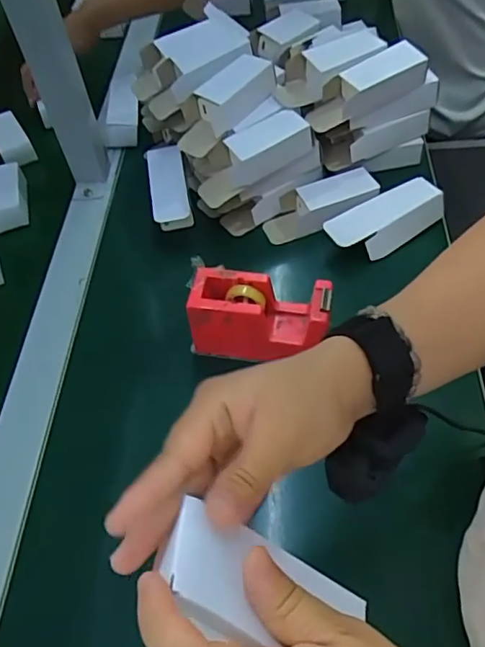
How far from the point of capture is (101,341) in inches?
28.79

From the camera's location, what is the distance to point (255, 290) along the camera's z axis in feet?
1.66

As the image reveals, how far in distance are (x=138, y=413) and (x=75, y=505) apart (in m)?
0.16

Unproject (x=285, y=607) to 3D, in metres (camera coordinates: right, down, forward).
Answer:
(0.016, 0.109, 0.211)

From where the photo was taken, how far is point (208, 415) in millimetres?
247

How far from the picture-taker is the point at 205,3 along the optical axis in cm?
71.0

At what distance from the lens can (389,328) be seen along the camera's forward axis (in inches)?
11.08

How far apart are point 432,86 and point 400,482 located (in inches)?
17.30

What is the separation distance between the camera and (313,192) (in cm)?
63.2

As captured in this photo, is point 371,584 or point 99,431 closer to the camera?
point 371,584

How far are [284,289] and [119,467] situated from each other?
0.40m

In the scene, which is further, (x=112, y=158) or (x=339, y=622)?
(x=112, y=158)

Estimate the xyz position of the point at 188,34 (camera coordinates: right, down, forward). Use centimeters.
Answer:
(-6.7, -35.5, 68.2)

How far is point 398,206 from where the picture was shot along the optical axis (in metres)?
0.60

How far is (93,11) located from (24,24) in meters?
0.21

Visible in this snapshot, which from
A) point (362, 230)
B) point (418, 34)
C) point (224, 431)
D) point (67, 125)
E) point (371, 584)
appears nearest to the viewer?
point (224, 431)

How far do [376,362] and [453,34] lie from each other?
840 millimetres

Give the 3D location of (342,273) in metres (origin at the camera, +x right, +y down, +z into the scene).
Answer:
(0.110, -0.055, 0.606)

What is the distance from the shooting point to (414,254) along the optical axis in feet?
2.04

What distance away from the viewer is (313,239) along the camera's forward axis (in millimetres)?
630

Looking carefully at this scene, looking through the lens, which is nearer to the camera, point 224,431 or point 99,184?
point 224,431

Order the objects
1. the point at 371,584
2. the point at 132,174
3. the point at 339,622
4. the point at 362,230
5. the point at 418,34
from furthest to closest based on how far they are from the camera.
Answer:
1. the point at 418,34
2. the point at 132,174
3. the point at 362,230
4. the point at 371,584
5. the point at 339,622

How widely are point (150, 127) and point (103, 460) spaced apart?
18.42 inches
